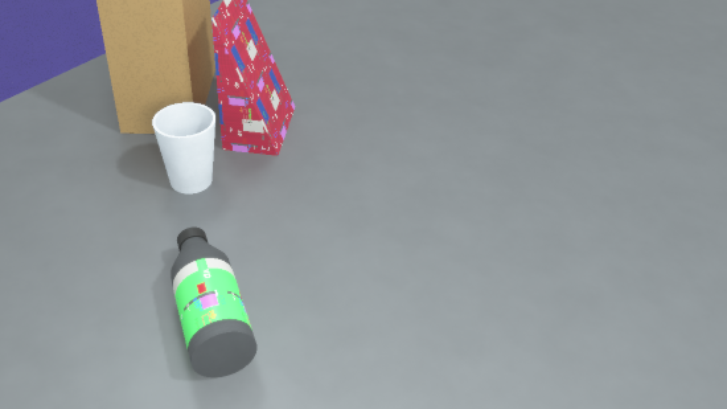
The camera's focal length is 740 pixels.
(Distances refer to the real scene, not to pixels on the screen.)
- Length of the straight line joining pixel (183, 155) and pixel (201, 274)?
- 18.1cm
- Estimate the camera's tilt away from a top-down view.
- 49°
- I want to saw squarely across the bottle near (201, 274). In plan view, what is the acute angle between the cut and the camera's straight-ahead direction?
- 69°
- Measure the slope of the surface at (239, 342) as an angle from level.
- 90°
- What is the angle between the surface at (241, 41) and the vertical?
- 22°
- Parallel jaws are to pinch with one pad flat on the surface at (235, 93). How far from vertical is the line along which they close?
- 90°
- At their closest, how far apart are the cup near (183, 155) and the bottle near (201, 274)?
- 10.0cm
